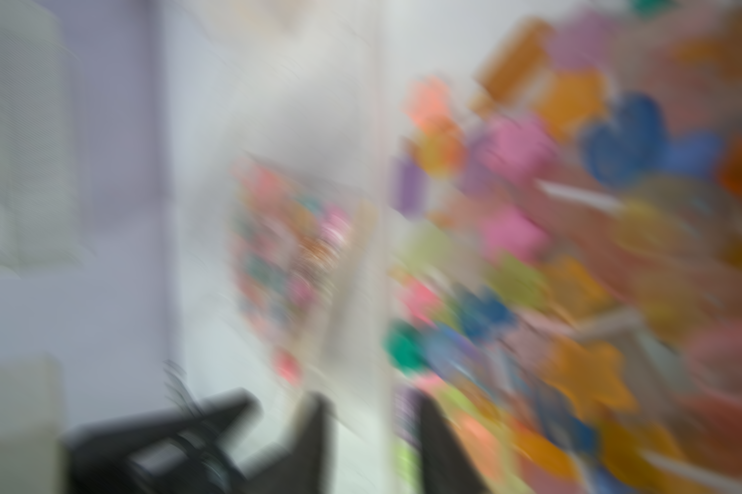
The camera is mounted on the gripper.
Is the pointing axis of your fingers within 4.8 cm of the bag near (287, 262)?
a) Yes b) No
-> b
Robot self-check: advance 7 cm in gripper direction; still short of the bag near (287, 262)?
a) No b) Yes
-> b
